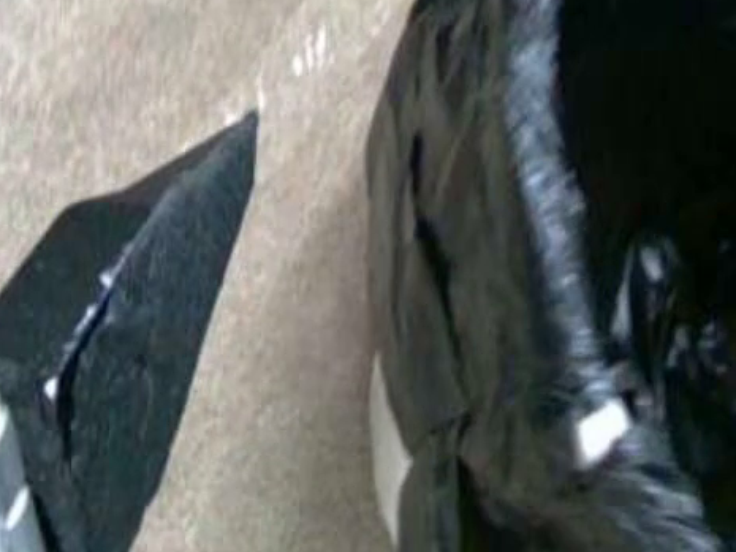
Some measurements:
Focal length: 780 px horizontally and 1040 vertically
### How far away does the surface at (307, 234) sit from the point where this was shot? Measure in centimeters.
41.1 centimeters.

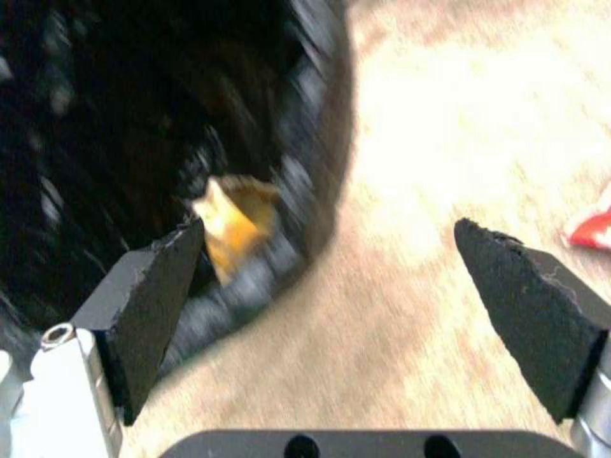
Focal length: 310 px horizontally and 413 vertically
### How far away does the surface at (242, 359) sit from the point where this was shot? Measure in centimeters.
41.2 centimeters.

